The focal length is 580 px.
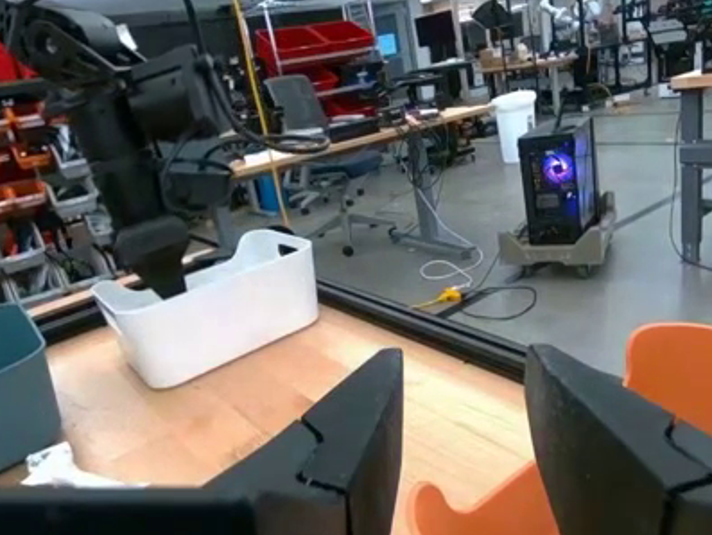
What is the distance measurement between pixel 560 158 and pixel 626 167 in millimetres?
1898

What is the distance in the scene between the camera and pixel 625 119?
16.685 ft

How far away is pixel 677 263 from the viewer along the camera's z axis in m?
2.55

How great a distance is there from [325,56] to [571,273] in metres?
3.21

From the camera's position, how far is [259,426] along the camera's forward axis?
0.45 meters

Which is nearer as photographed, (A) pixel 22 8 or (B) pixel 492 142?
(A) pixel 22 8

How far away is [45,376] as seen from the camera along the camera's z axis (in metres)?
0.47

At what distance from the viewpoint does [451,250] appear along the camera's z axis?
10.762 ft

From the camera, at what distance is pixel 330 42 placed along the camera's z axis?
196.75 inches

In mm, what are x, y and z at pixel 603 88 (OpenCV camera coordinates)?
(2211, -1592, 4989)

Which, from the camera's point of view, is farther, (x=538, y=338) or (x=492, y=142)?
(x=492, y=142)

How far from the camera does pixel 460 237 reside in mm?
3351

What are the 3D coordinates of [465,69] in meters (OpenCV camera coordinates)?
(0.967, -1.735, 5.020)

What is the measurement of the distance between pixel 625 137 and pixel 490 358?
507.7 cm

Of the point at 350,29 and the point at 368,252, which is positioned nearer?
the point at 368,252

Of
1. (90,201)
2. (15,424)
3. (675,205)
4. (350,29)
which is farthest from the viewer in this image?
(350,29)

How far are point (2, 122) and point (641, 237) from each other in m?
3.01

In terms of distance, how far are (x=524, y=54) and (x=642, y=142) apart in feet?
4.17

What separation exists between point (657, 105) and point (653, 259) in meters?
3.29

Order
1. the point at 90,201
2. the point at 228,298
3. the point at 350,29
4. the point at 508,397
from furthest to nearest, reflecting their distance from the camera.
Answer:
1. the point at 350,29
2. the point at 90,201
3. the point at 228,298
4. the point at 508,397

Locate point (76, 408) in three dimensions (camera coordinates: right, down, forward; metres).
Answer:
(-0.249, 0.127, 0.541)

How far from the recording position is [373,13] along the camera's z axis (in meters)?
5.14

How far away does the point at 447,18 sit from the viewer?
5.07 metres
